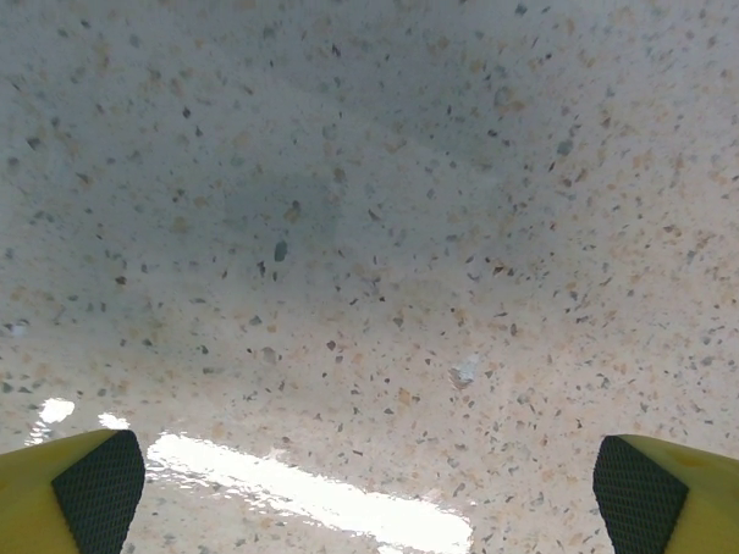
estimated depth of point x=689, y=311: 151mm.
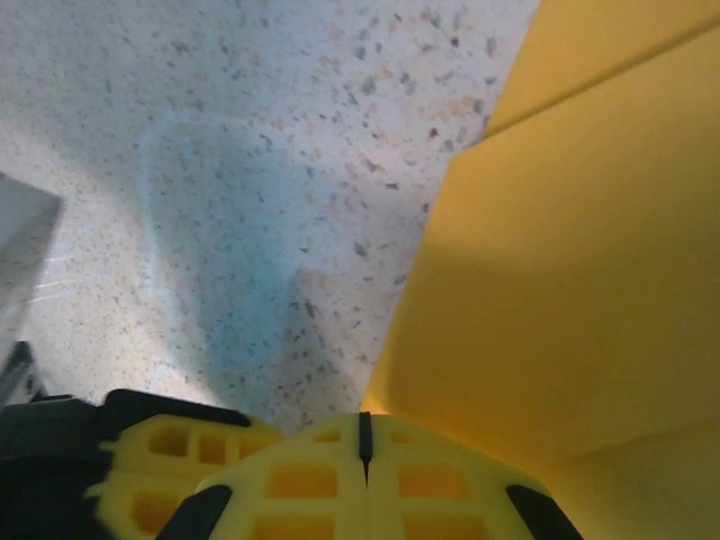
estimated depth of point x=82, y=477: 97mm.
